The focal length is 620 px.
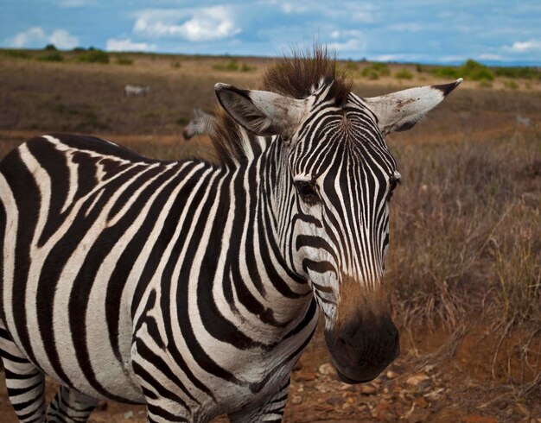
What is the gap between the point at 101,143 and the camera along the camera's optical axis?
12.8ft

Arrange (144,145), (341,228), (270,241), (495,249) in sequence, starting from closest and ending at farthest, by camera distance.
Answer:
(341,228) → (270,241) → (495,249) → (144,145)

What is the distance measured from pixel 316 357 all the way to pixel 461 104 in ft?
84.5

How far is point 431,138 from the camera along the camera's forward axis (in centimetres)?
1742

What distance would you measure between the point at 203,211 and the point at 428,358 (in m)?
3.16

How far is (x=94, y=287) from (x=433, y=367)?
10.7 feet

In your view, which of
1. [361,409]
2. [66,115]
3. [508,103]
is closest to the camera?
[361,409]

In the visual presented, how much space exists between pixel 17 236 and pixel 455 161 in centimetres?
626

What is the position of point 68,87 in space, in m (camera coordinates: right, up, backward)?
(-9.28, 5.71, -28.72)

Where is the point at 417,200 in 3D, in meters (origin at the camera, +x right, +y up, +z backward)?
(1.61, 0.12, -6.84)

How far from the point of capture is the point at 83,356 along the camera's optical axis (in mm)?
3066

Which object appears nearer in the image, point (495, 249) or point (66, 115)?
point (495, 249)

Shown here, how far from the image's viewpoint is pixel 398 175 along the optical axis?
7.86 ft

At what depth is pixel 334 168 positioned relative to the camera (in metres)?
2.29

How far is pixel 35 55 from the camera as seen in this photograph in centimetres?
5522

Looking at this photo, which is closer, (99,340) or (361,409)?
(99,340)

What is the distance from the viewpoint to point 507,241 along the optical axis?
5930 mm

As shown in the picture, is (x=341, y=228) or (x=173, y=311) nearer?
(x=341, y=228)

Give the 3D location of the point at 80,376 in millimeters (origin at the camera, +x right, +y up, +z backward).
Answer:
(-956, -834, -3145)

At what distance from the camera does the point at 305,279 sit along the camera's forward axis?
8.38 ft

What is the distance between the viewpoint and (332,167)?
7.50 feet

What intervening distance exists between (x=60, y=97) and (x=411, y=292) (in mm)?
21365

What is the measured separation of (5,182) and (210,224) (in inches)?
58.9
